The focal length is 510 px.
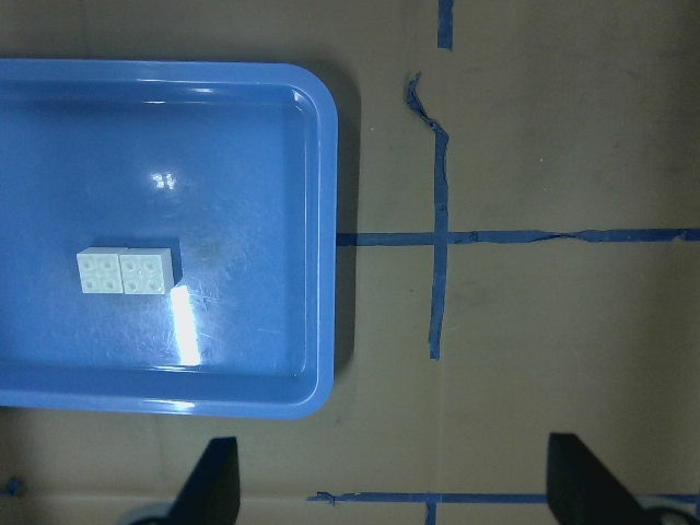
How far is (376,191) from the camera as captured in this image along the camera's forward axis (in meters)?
0.378

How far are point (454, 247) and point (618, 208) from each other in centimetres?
12.3

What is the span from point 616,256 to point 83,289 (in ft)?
1.342

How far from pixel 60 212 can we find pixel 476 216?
322 millimetres

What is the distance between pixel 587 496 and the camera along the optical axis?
0.391 feet

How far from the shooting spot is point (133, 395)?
1.343ft

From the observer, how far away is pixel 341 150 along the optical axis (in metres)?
0.371

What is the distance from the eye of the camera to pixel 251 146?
14.68 inches

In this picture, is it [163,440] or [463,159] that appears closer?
[463,159]

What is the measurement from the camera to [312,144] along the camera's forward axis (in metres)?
0.358

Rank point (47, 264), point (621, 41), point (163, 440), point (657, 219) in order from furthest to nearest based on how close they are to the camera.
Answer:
point (163, 440), point (47, 264), point (657, 219), point (621, 41)

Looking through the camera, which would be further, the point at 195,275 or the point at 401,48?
the point at 195,275

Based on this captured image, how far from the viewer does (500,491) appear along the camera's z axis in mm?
445

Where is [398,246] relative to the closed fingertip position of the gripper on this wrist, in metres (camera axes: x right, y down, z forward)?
(0.022, -0.070, 0.230)

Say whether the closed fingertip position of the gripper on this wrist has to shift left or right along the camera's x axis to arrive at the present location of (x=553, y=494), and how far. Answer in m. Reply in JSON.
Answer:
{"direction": "right", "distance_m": 0.044}

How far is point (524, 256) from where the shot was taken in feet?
1.270

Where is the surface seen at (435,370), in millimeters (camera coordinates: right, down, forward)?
(65, 92, 416)

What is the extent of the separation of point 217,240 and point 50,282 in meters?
0.146

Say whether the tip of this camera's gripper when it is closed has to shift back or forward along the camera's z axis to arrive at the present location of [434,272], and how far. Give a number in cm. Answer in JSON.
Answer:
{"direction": "forward", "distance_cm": 23.4}

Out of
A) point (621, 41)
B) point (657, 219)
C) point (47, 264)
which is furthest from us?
point (47, 264)

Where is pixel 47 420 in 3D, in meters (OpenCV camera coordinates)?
(-0.276, 0.144, 0.449)

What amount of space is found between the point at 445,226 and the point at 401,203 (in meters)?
0.038

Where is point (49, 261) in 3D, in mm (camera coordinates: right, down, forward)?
(-247, 2, 406)

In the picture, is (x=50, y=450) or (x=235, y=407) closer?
(x=235, y=407)

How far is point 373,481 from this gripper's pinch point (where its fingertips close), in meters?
0.320

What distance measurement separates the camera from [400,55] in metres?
0.352

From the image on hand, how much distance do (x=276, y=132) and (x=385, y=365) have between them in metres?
0.204
